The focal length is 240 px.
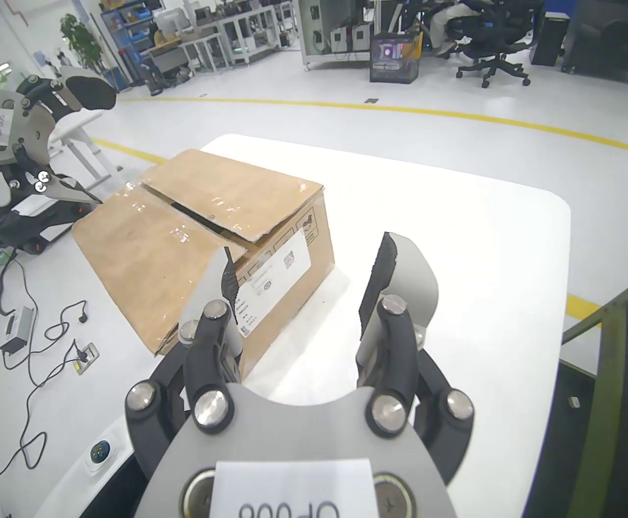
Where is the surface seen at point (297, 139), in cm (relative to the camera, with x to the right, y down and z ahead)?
(-5.3, -97.5, 196.0)

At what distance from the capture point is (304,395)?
0.944 ft

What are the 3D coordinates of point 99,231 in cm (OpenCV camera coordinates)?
(-27.5, -3.2, 30.9)

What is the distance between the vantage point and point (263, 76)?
10.919ft

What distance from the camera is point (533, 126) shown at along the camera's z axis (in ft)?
4.913

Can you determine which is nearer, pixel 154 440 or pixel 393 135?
pixel 154 440

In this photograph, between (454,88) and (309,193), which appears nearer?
(309,193)

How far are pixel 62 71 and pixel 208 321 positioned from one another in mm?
303

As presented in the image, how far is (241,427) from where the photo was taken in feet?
0.183

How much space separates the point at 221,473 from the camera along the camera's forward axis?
4.7cm

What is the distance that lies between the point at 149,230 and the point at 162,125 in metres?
3.438

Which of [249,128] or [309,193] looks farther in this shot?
[249,128]

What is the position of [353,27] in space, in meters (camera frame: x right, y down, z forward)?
(0.601, -2.645, 2.522)

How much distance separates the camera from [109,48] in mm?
3911

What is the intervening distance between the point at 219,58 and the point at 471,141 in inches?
184.61

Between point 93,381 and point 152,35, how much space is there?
18.552ft

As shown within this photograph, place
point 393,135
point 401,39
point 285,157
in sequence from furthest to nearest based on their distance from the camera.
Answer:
point 401,39
point 393,135
point 285,157

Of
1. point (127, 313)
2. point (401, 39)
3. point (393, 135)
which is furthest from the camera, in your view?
point (401, 39)

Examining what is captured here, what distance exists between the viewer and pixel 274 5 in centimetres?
376.7

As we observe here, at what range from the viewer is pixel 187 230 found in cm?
27.3

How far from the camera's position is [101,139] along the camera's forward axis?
3.114 m

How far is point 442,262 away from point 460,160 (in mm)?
1454

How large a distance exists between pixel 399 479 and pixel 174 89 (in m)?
5.435
